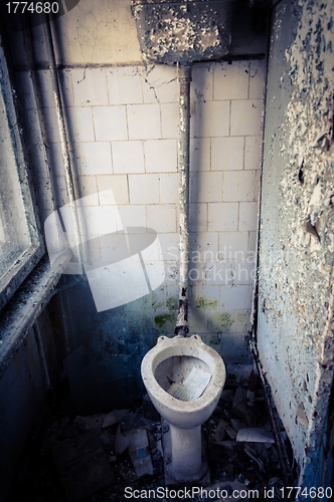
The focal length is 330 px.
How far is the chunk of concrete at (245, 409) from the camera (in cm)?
211.3
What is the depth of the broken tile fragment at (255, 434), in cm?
197.2
